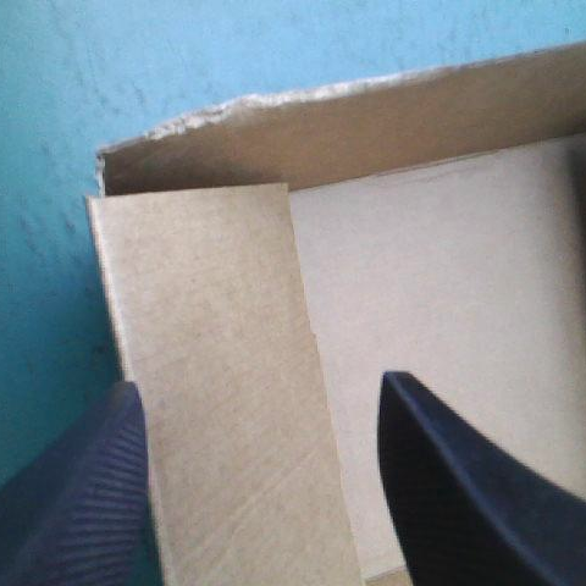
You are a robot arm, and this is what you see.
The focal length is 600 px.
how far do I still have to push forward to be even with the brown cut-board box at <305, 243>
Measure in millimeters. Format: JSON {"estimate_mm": 145}
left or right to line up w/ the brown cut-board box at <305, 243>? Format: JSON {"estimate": "right"}
